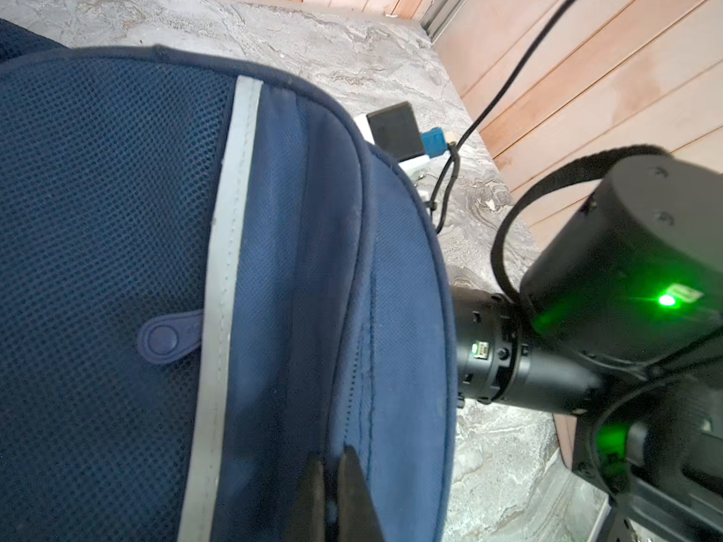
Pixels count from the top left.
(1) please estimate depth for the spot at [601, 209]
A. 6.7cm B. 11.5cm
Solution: B. 11.5cm
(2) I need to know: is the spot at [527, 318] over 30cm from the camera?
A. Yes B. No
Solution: B. No
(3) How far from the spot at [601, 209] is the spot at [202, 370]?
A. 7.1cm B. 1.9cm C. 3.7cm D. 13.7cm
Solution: D. 13.7cm
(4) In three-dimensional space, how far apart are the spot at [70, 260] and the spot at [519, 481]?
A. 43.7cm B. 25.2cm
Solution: A. 43.7cm
